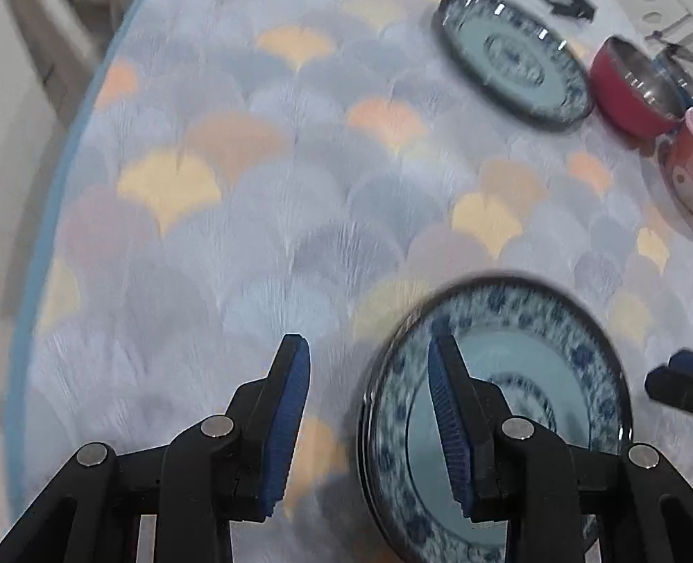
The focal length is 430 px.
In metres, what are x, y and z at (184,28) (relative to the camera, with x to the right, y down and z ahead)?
(-0.117, -0.174, 0.246)

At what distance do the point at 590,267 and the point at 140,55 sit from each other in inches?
13.81

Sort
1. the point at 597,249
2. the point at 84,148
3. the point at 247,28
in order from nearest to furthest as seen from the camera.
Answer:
the point at 84,148 < the point at 247,28 < the point at 597,249

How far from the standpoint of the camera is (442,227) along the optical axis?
250 mm

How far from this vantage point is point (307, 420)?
192 millimetres

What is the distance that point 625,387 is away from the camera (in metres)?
0.221

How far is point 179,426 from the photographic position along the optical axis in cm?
17.4

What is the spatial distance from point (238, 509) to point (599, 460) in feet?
0.230

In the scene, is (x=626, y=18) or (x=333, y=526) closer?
(x=333, y=526)

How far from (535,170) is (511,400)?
18.0 centimetres

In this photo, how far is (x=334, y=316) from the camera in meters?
0.213

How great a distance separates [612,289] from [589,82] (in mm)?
223

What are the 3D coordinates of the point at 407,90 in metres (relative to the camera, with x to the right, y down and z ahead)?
(0.043, -0.137, 0.283)

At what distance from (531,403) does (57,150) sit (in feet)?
1.420

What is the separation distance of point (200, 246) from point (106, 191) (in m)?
0.062

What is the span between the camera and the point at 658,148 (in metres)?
0.385

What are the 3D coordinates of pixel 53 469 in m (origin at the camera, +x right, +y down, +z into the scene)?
(-0.133, 0.089, 0.146)

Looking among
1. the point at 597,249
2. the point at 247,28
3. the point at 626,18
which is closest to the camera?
the point at 247,28

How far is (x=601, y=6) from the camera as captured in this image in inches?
21.45

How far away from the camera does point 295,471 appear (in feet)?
0.597

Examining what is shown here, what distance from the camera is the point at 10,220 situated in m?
0.266

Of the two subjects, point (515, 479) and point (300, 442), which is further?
point (300, 442)

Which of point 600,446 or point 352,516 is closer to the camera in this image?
point 352,516
